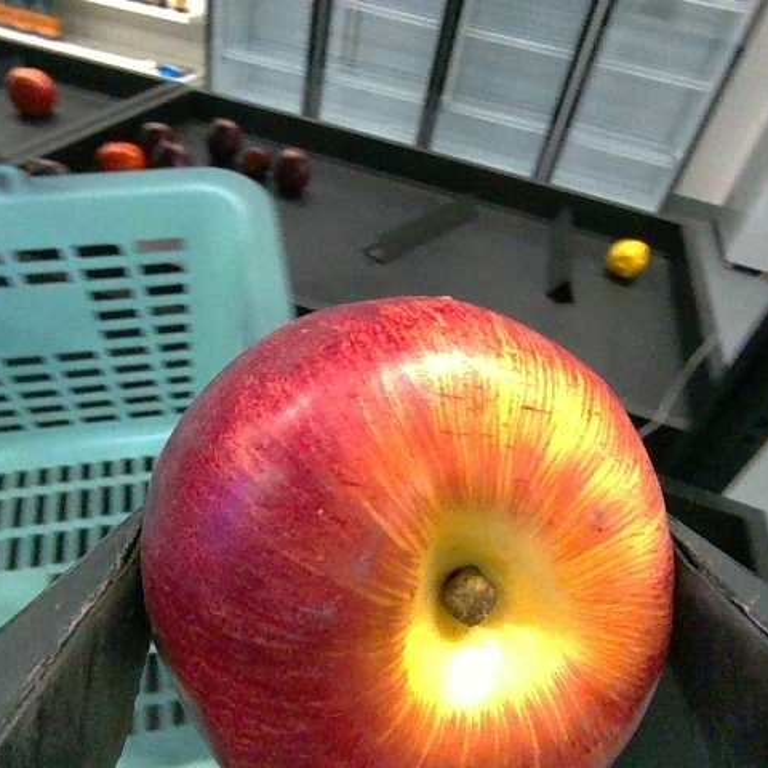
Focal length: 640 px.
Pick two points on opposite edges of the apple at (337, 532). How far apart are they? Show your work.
Actual span ~ 6.8 cm
Endpoints: (144, 532), (668, 532)
Span in the image = 668 - 144 = 524 px
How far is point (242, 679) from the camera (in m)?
0.07
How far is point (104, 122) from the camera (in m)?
1.20
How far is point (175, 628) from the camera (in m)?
0.07
